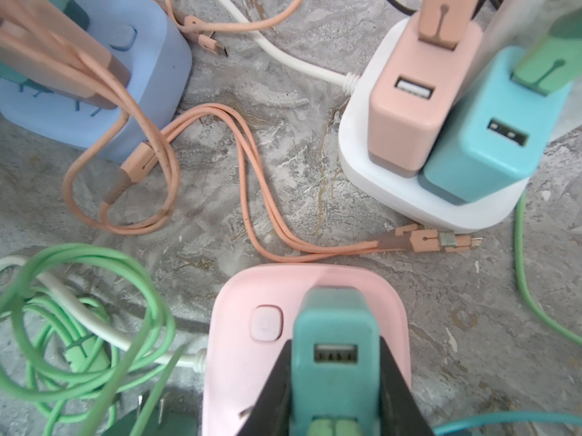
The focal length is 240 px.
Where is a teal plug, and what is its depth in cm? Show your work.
Pixel: (334, 377)
Opposite edges: (291, 361), (379, 361)
Span in the image = 379 − 291 = 88 px
True span ≈ 2.5 cm
Depth = focal length × true span / span in the image = 240 × 2.5 / 88 = 6.8 cm
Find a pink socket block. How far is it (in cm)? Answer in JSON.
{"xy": [240, 360], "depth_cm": 11.6}
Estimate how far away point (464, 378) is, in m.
0.136
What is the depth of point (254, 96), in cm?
16.9
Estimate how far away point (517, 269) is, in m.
0.139
